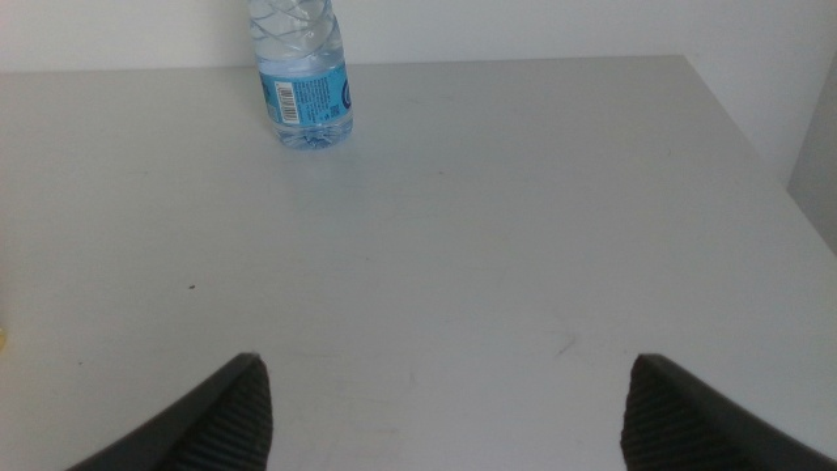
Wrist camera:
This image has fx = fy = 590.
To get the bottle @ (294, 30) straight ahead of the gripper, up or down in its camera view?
up
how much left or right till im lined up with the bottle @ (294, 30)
0.095 metres left
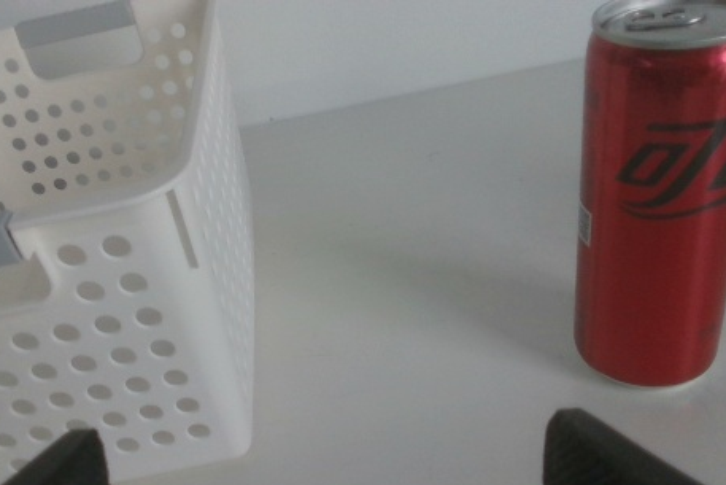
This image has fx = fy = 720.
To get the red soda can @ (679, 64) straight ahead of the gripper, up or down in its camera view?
up
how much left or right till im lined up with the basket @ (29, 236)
0.094 metres left
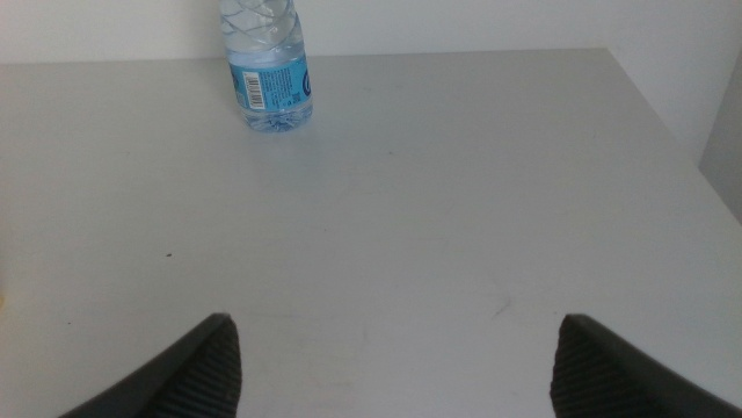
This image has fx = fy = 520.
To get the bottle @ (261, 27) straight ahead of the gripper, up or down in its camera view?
up
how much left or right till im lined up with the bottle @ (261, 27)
0.095 metres left
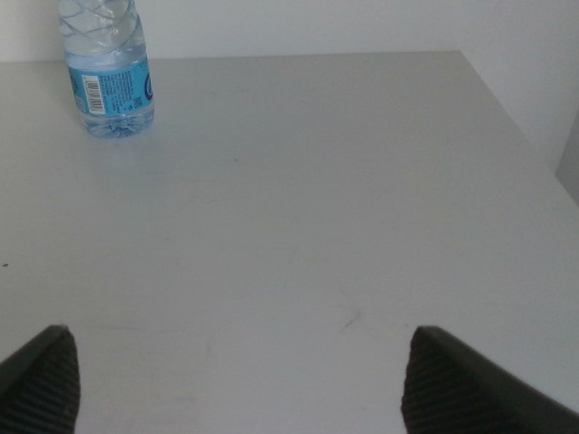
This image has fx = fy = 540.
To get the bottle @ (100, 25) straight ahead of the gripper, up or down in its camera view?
up
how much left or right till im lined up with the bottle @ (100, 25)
0.095 metres left
